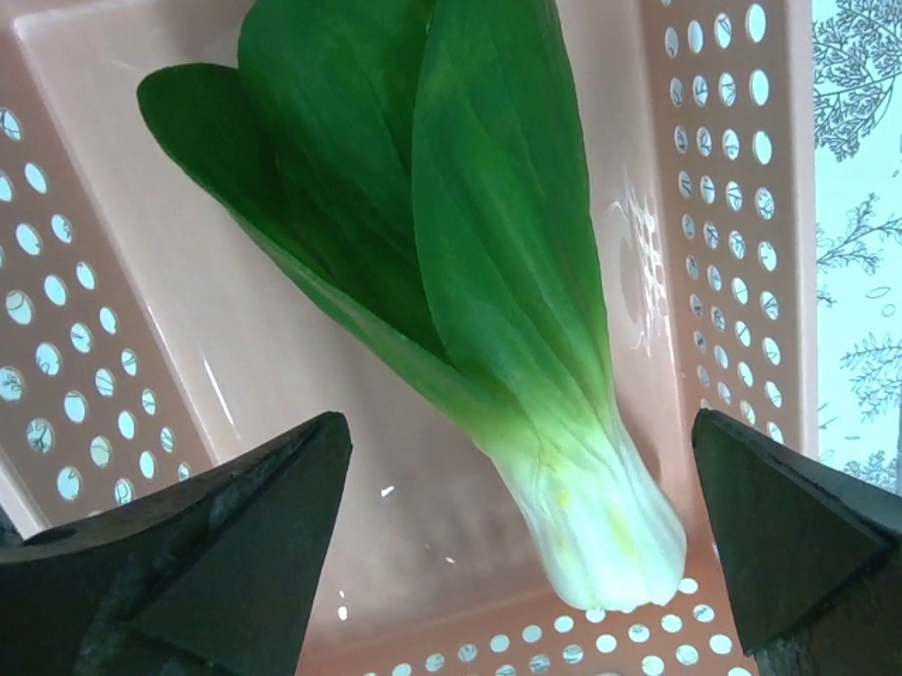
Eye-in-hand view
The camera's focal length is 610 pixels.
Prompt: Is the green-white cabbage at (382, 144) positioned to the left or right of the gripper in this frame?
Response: left

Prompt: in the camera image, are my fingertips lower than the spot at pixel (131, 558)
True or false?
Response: false

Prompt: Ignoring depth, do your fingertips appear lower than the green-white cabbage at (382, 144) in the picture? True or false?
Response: true

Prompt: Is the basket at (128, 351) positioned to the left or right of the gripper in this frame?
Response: left

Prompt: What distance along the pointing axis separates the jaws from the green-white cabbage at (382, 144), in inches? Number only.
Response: 2.2

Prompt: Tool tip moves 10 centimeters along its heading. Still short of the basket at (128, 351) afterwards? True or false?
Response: false

